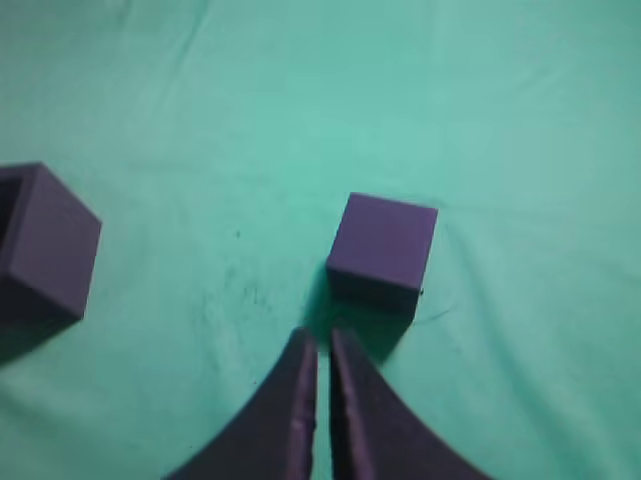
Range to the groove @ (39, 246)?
Approximately 0.288 m.
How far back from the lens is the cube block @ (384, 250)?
Roughly 0.282 m.
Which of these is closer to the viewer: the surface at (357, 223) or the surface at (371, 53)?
That would be the surface at (357, 223).
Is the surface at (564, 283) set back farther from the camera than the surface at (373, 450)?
Yes
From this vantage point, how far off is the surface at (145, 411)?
Its depth is about 0.303 m.
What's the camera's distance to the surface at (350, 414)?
Close to 0.080 m.
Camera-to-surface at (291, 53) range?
0.457 m.
